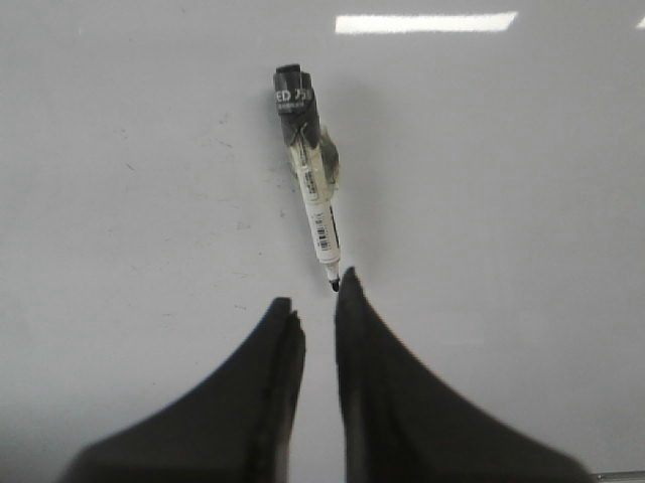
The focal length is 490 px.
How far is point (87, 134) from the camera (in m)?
0.28
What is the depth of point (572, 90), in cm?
28.4
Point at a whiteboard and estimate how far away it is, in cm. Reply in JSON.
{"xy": [504, 200], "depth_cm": 30.5}
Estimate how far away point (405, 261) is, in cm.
31.6
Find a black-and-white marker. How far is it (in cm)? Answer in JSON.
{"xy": [314, 181], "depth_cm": 27.0}
